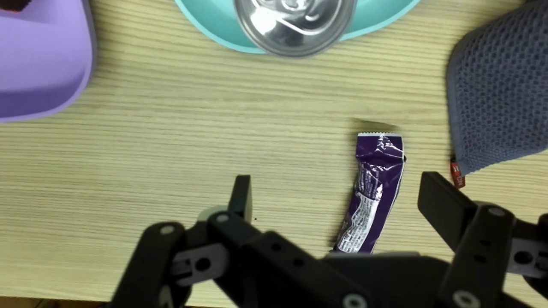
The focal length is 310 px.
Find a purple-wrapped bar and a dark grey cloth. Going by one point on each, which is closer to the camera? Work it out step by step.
Purple-wrapped bar: at (379, 188), depth ≈ 26.9 cm
Dark grey cloth: at (504, 94), depth ≈ 23.8 cm
Depths: 23.8 < 26.9
Closer: dark grey cloth
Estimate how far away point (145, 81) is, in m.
0.259
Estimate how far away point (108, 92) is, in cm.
26.3
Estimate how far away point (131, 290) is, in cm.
7.9
